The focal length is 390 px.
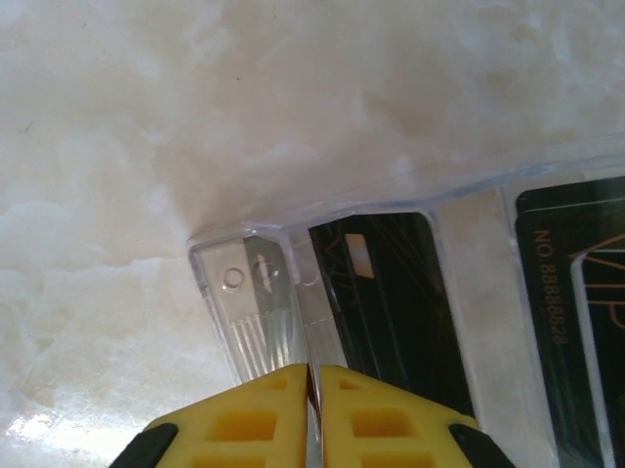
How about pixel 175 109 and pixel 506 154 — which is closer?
pixel 175 109

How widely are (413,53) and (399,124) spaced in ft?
0.086

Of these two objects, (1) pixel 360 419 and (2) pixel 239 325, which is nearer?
(1) pixel 360 419

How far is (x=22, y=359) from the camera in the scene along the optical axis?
13.0 cm

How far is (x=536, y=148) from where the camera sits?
153mm

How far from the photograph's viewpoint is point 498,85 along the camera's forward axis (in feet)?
0.482

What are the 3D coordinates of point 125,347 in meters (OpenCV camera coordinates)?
(-0.066, 0.039, 0.135)

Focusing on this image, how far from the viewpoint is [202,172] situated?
13.3cm

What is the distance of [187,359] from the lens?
0.456 feet

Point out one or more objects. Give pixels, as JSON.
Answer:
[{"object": "clear plastic tray", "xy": [256, 293]}]

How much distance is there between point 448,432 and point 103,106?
0.437 feet

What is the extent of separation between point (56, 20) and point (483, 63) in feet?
0.486

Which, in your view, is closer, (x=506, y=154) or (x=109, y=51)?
(x=109, y=51)

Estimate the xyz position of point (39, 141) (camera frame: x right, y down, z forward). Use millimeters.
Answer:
(-88, -31, 123)

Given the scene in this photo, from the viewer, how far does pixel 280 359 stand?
0.144 metres

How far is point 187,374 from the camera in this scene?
5.50 inches

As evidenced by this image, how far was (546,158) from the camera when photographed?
0.154 metres

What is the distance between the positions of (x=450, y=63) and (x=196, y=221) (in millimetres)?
110
